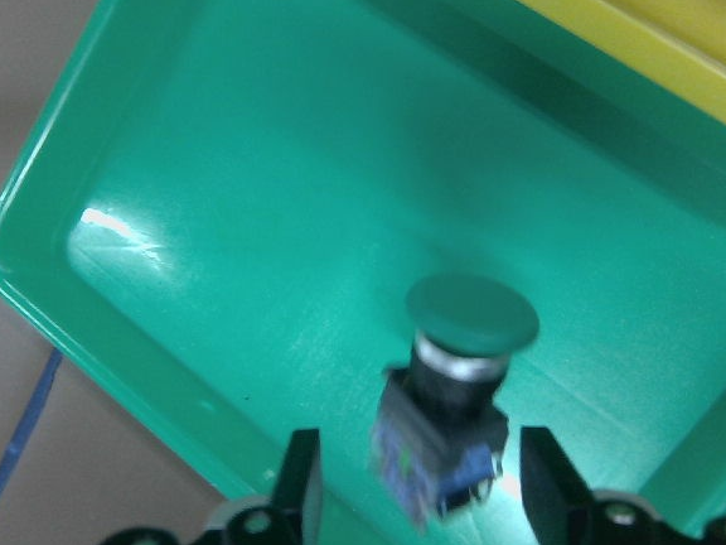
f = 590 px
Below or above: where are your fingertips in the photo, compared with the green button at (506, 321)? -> below
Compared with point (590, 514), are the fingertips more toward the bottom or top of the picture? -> top
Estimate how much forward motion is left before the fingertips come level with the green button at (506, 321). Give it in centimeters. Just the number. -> 7.0
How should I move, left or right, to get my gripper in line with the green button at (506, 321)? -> right
